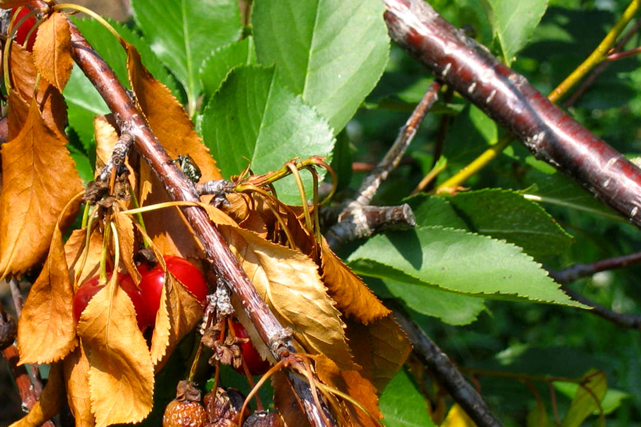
### Between the red cherry @ <124, 285> and the green leaf @ <458, 264>, what's the distance (cm)?
approx 10.0 centimeters

### The brown withered leaf @ <33, 192> is how far from the camera (cm)?
It's about 28.0 centimeters away.

### the red cherry @ <124, 285>, width
Use cm.
Something like 1.8 centimeters.

### Can you tell how far the green leaf @ <458, 264> is from the camera (cm)?
Around 33.5 centimeters.

